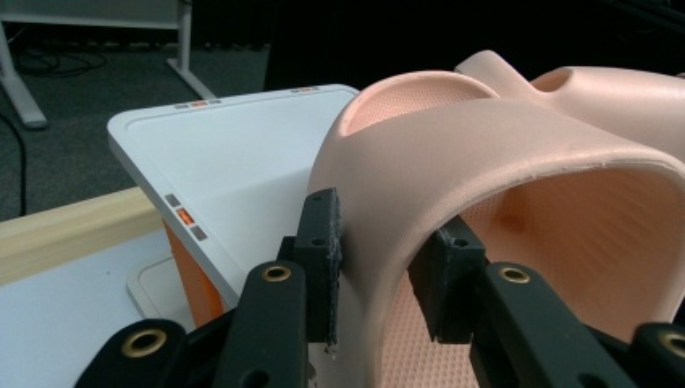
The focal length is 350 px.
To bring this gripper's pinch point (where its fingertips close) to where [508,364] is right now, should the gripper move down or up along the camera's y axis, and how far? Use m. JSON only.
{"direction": "down", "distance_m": 0.025}

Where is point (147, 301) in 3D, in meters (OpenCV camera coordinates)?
(-0.170, 0.093, 0.303)

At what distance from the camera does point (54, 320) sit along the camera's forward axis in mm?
278

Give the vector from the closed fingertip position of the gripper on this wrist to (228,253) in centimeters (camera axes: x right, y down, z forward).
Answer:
(-6.5, 2.1, 5.8)

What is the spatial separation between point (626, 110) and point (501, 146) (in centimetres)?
19.1

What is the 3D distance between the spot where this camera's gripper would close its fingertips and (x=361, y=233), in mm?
20

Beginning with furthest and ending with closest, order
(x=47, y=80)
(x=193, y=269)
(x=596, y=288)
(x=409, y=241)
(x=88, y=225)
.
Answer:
(x=47, y=80)
(x=88, y=225)
(x=193, y=269)
(x=596, y=288)
(x=409, y=241)

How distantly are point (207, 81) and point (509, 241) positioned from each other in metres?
2.14

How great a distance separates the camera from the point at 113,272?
1.056ft

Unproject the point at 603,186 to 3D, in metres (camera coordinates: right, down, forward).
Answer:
(0.103, -0.003, 0.138)

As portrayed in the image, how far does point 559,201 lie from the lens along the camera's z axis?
0.544 ft

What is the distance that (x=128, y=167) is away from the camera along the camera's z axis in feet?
0.66

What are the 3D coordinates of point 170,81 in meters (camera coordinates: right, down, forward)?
(-0.931, -0.609, 1.886)

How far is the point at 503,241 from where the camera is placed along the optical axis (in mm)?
191

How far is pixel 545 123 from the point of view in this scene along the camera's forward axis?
9.3cm

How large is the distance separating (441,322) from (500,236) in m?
0.13

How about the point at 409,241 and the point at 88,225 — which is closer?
the point at 409,241

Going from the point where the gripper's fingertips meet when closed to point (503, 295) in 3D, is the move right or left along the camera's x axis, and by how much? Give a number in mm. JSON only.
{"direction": "right", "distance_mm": 20}

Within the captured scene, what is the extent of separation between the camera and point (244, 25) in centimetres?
243.3

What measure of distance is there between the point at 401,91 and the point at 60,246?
1.202 feet

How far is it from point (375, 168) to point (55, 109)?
183.0 cm

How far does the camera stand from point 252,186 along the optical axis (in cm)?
21.4

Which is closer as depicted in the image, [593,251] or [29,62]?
[593,251]

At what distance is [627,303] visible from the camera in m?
0.14

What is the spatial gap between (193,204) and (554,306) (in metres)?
0.17

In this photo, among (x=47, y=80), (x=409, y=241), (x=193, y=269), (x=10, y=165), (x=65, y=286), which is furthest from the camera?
(x=47, y=80)

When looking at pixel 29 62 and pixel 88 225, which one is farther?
pixel 29 62
